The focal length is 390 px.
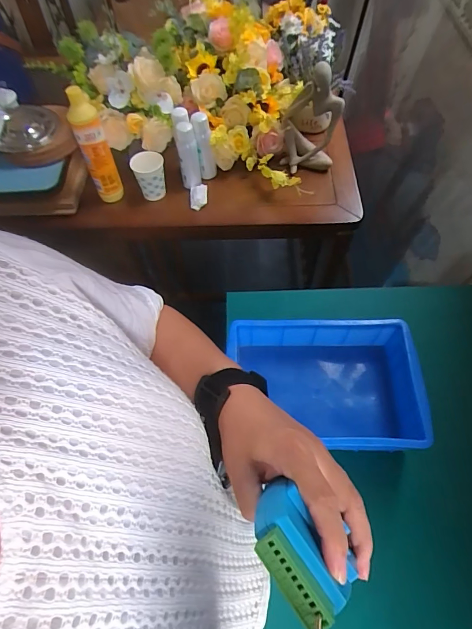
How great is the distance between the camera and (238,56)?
0.841m

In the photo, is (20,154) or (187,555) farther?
(20,154)

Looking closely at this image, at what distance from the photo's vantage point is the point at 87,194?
0.982 metres

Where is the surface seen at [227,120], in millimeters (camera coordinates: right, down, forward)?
(-20, -471, 935)

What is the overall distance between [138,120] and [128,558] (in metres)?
0.886

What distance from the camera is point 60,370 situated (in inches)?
8.89

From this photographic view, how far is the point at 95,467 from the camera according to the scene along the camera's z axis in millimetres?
219

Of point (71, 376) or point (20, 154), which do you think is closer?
point (71, 376)

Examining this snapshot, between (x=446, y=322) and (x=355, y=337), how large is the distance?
0.561 feet

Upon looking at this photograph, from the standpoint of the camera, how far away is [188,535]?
10.09 inches

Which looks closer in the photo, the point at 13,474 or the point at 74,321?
the point at 13,474

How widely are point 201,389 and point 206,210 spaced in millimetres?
668

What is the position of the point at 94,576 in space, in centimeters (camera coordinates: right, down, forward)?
(-7.4, 13.6, 20.0)

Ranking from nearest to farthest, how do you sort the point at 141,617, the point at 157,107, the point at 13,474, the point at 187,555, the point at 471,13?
the point at 13,474, the point at 141,617, the point at 187,555, the point at 157,107, the point at 471,13

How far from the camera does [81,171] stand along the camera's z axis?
3.142ft

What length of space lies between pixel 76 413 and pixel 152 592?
0.115 metres

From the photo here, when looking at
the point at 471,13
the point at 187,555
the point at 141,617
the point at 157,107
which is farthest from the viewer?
the point at 471,13

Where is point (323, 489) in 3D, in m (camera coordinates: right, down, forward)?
(0.054, 0.107, 0.236)

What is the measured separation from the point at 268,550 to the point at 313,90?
90.5cm

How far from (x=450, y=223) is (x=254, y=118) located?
591 mm

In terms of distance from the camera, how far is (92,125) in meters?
0.810

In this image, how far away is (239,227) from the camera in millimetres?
885

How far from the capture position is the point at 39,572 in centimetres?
18.5
